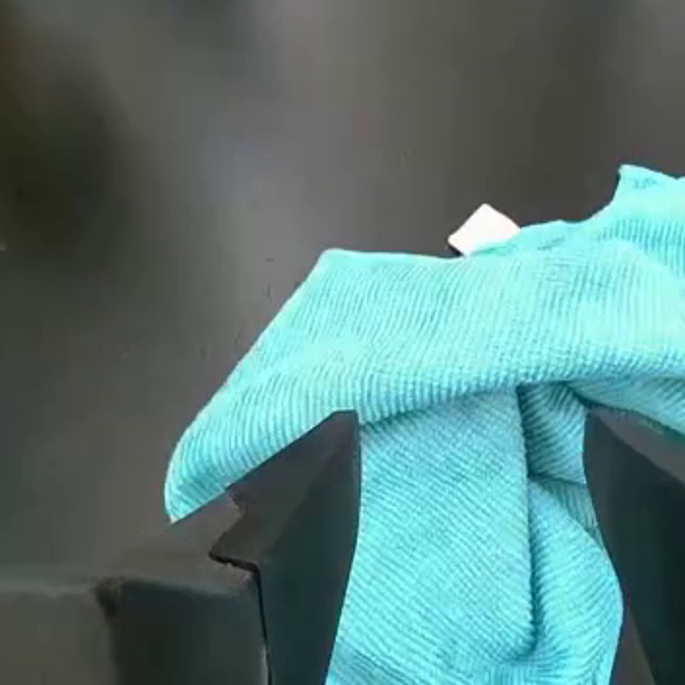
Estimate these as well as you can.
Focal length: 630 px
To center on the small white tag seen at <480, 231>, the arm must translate right.
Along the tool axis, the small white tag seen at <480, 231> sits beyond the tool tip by 0.13 m.
